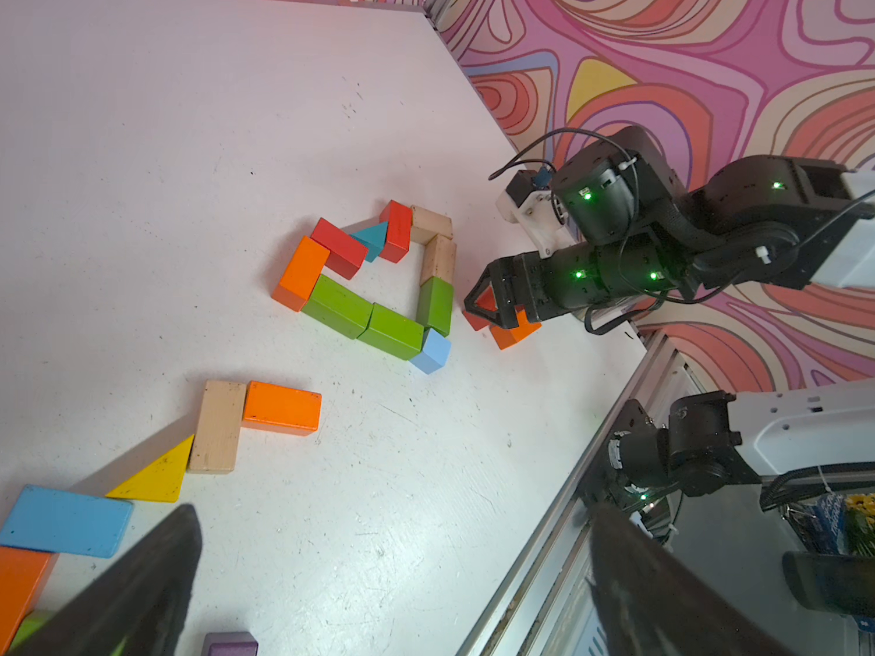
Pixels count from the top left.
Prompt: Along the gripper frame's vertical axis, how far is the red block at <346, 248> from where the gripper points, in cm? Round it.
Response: down by 5 cm

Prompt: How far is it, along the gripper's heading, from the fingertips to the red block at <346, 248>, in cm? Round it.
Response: 32 cm

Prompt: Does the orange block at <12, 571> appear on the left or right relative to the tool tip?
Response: left

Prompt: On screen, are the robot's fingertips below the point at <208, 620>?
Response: no

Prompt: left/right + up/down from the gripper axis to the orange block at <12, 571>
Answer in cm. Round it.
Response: left by 20 cm, down by 13 cm

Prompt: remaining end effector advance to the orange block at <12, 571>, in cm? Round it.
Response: 6 cm

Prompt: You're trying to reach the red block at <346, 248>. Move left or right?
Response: left

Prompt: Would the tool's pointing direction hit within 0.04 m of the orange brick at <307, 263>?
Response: no

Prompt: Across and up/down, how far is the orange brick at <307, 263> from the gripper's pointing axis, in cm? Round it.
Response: left by 8 cm, down by 5 cm

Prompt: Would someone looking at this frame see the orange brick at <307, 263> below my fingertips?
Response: no

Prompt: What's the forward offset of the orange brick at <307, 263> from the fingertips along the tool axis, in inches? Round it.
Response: 11 in

